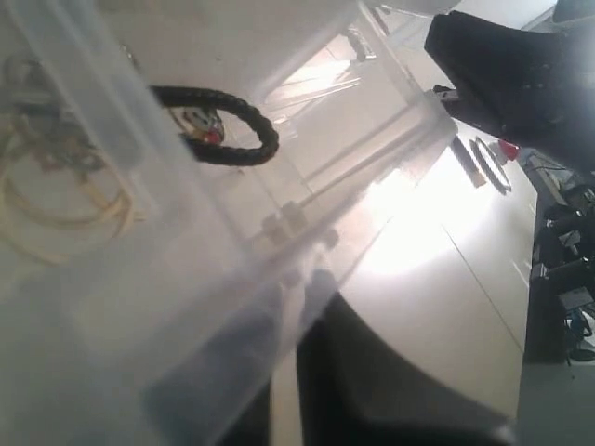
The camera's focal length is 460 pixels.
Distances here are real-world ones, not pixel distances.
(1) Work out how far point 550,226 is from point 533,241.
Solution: ~0.32 m
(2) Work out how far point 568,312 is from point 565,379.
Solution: ~0.19 m
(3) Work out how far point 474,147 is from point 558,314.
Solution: ~0.45 m
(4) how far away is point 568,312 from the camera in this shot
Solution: ~1.05 m
